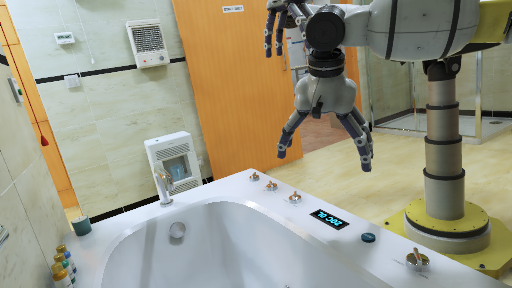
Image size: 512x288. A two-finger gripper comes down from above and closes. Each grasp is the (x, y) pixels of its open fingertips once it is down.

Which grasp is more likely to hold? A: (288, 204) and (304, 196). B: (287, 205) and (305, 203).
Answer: A

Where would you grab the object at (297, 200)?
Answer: [[286, 201], [304, 198]]

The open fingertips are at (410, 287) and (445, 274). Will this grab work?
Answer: No

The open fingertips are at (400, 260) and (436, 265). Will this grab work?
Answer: Yes

